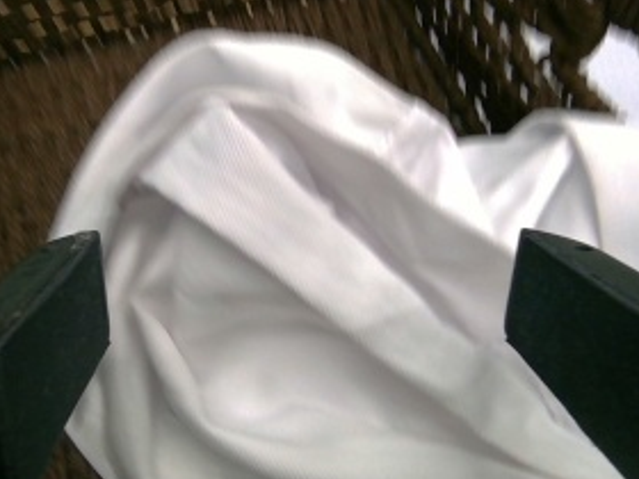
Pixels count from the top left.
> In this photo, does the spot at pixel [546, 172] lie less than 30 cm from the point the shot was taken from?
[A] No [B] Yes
B
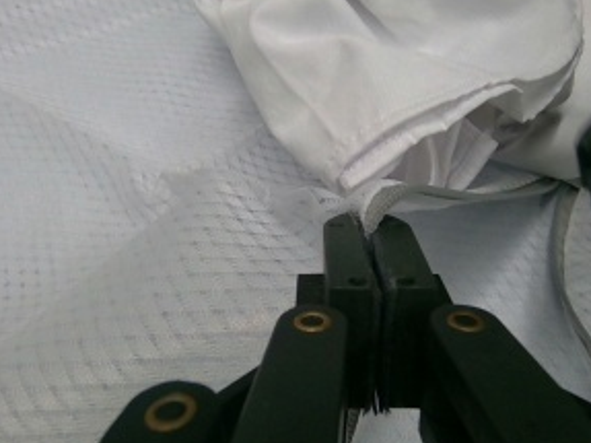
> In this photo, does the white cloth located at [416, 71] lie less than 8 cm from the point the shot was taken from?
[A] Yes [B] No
B
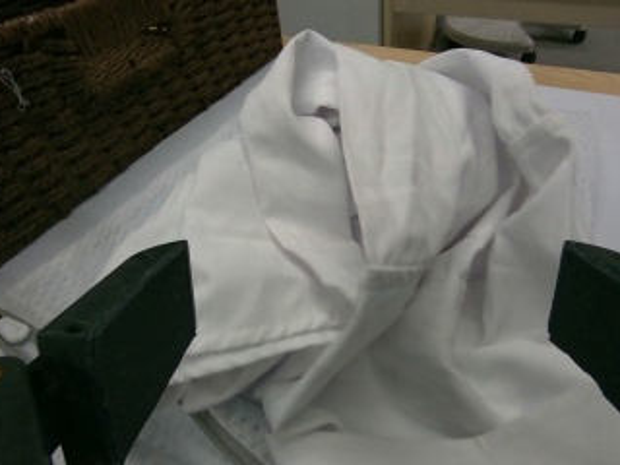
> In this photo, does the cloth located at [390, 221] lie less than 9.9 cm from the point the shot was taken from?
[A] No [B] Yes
A
